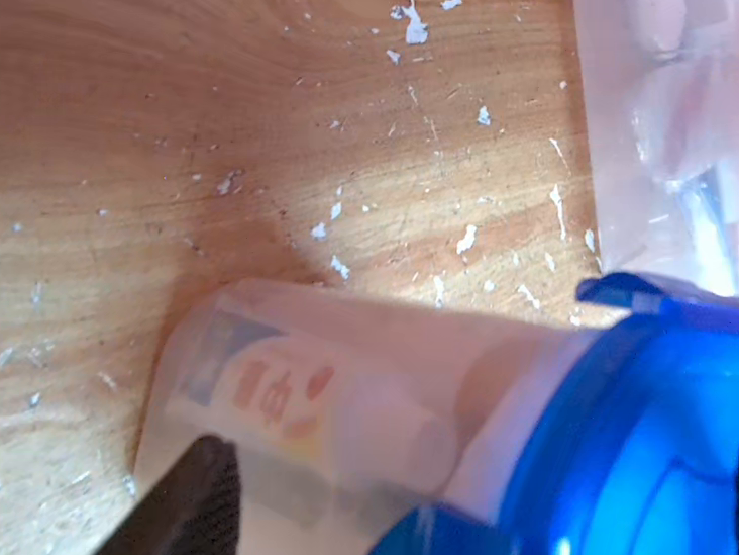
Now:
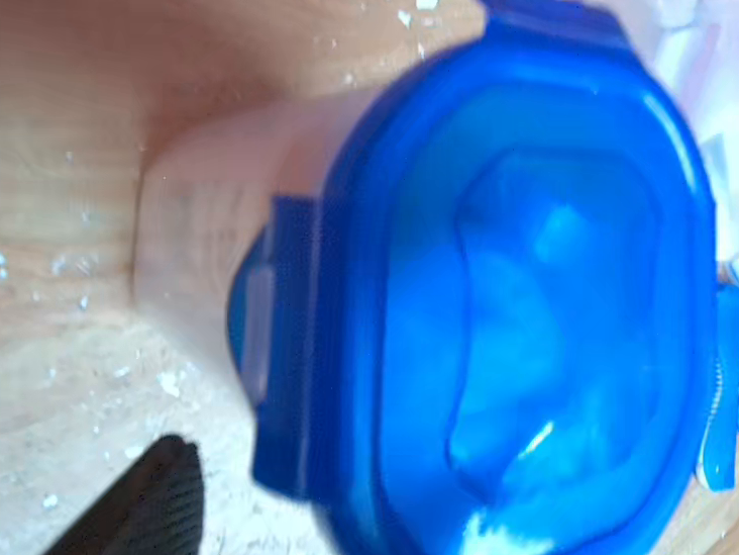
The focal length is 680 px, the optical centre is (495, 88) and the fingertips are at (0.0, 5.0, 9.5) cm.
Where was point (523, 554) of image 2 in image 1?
out of view
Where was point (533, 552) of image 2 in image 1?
out of view
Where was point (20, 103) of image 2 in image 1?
out of view
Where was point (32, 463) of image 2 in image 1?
out of view
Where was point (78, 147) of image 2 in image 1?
[28, 215]
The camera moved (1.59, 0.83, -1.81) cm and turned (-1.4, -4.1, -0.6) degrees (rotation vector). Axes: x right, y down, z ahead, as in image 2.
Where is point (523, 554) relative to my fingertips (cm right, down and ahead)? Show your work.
In image 1: out of view, so can't triangulate
Depth ~ 9.9 cm
Right of the camera ~ 0.4 cm
Down from the camera ~ 6.3 cm
From the fingertips = (right, down, depth) - fingertips = (0.4, 6.3, 9.9) - (0.0, 5.0, 9.5) = (0.4, 1.3, 0.4) cm
Between the fingers? maybe
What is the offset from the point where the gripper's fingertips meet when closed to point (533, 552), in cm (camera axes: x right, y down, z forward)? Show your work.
In image 1: out of view, so can't triangulate
Depth ~ 10.0 cm
Right of the camera ~ 0.6 cm
Down from the camera ~ 6.4 cm
From the fingertips = (right, down, depth) - fingertips = (0.6, 6.4, 10.0) - (0.0, 5.0, 9.5) = (0.6, 1.4, 0.5) cm
Between the fingers? maybe
